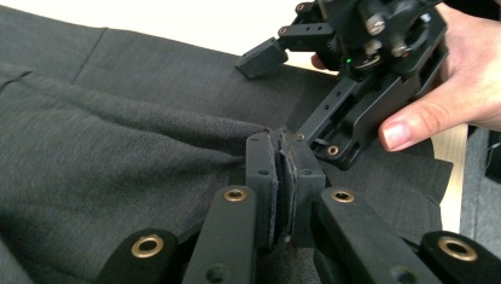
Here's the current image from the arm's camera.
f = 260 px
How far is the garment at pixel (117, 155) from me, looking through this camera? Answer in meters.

0.176 meters

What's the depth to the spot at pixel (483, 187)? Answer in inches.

37.3 inches

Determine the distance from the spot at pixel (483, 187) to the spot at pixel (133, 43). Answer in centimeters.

122.2 centimeters

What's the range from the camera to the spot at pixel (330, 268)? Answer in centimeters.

7.0 centimeters

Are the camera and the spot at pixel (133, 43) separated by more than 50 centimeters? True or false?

false

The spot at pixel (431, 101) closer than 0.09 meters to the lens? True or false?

false

